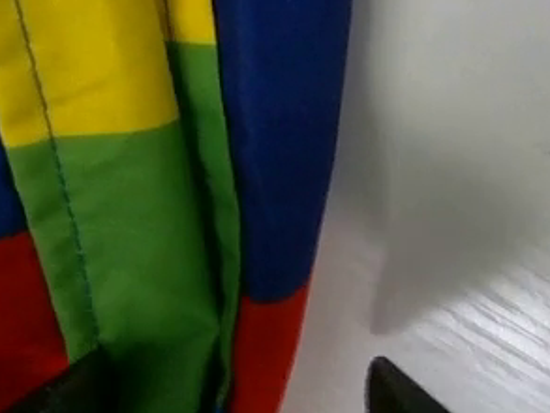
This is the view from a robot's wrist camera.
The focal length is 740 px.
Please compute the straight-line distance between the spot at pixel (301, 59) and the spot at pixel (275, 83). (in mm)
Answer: 6 millimeters
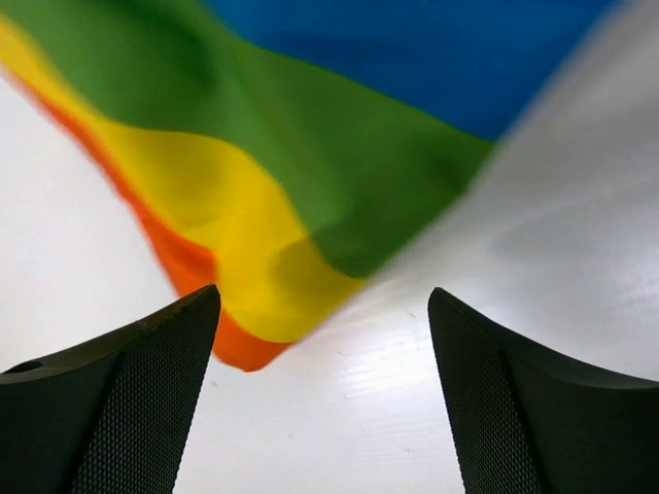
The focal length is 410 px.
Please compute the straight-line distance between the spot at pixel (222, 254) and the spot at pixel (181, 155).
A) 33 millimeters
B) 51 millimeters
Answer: B
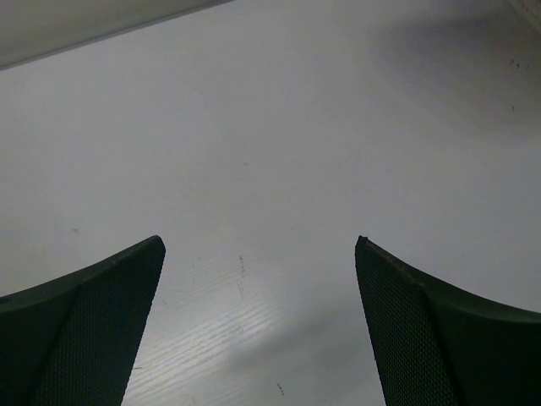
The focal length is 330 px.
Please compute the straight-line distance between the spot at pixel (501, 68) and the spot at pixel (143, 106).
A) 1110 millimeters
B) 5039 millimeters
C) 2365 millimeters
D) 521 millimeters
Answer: D
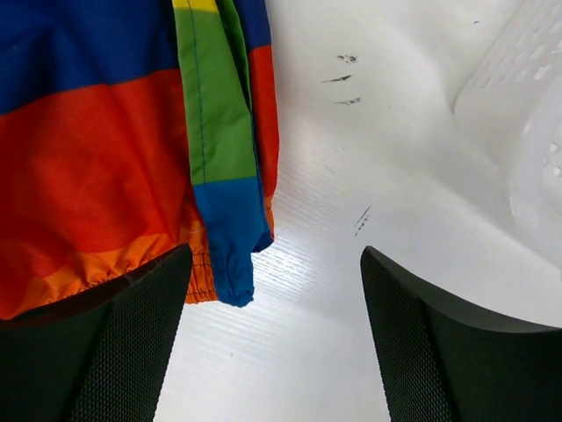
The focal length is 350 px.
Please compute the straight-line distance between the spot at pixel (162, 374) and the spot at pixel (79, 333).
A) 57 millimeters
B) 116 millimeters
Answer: A
